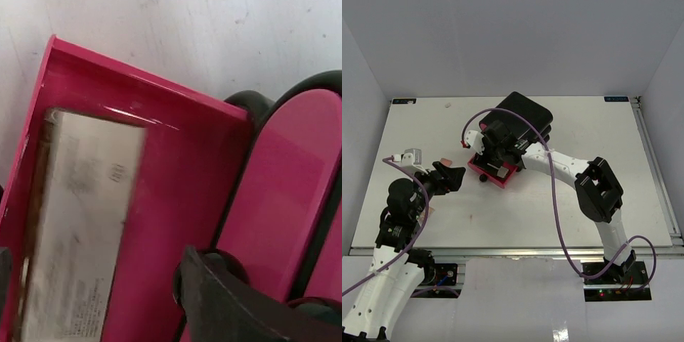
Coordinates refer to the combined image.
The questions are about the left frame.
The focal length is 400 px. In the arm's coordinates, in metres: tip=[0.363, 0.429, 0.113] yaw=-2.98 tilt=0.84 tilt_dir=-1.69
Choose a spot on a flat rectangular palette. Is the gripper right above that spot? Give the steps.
Flat rectangular palette: at (76, 230)
Going straight down, the gripper lands at: (66, 234)
Error right in the picture ≈ 0.004 m
Error up in the picture ≈ 0.001 m
Picture right, in the arm's axes = (cos(yaw), sin(yaw)) = (cos(-2.98), sin(-2.98)) = (-0.987, -0.161)
Picture up, in the arm's axes = (-sin(yaw), cos(yaw)) = (0.161, -0.987)
Move = error right · picture right + error up · picture up = 0.004 · (-0.987, -0.161) + 0.001 · (0.161, -0.987) = (-0.004, -0.002) m
New position = tip + move = (0.363, 0.429) + (-0.004, -0.002) = (0.359, 0.427) m
Distance to move = √((-0.004)² + (-0.002)²) = 0.004 m
Lined up (within 0.02 m)? 0.004 < 0.02, so yes
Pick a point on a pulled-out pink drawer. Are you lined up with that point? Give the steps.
Pulled-out pink drawer: at (188, 196)
Going straight down, the gripper lands at: (66, 234)
Error right in the picture ≈ 0.078 m
Error up in the picture ≈ 0.018 m
Picture right, in the arm's axes = (cos(yaw), sin(yaw)) = (cos(-2.98), sin(-2.98)) = (-0.987, -0.161)
Picture up, in the arm's axes = (-sin(yaw), cos(yaw)) = (0.161, -0.987)
Move = error right · picture right + error up · picture up = 0.078 · (-0.987, -0.161) + 0.018 · (0.161, -0.987) = (-0.074, -0.030) m
New position = tip + move = (0.363, 0.429) + (-0.074, -0.030) = (0.289, 0.399) m
Distance to move = √((-0.074)² + (-0.030)²) = 0.080 m
Lined up (within 0.02 m)? 0.080 ≥ 0.02, so no
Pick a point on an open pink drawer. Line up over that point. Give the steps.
Open pink drawer: at (194, 156)
Going straight down, the gripper lands at: (66, 234)
Error right in the picture ≈ 0.081 m
Error up in the picture ≈ 0.042 m
Picture right, in the arm's axes = (cos(yaw), sin(yaw)) = (cos(-2.98), sin(-2.98)) = (-0.987, -0.161)
Picture up, in the arm's axes = (-sin(yaw), cos(yaw)) = (0.161, -0.987)
Move = error right · picture right + error up · picture up = 0.081 · (-0.987, -0.161) + 0.042 · (0.161, -0.987) = (-0.073, -0.054) m
New position = tip + move = (0.363, 0.429) + (-0.073, -0.054) = (0.290, 0.375) m
Distance to move = √((-0.073)² + (-0.054)²) = 0.091 m
Lined up to begin with (within 0.02 m)? 0.091 ≥ 0.02, so no
